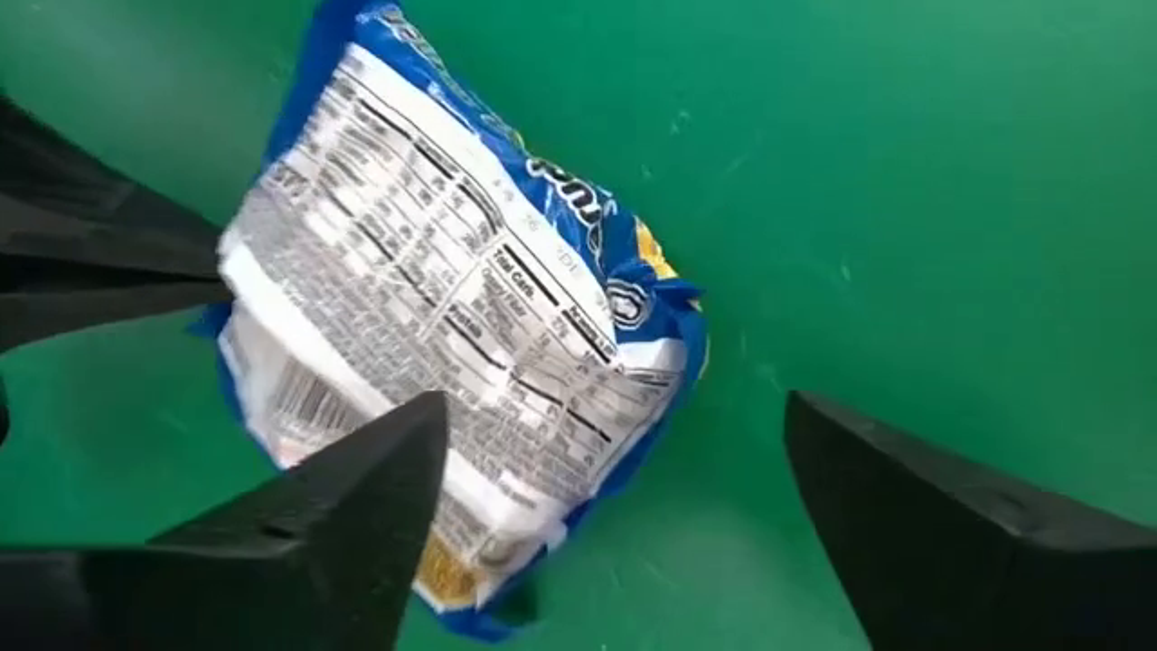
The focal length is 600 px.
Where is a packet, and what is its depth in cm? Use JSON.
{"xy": [452, 344], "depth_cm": 12.8}
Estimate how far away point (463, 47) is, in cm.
17.9
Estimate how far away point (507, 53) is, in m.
0.174
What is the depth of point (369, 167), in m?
0.131
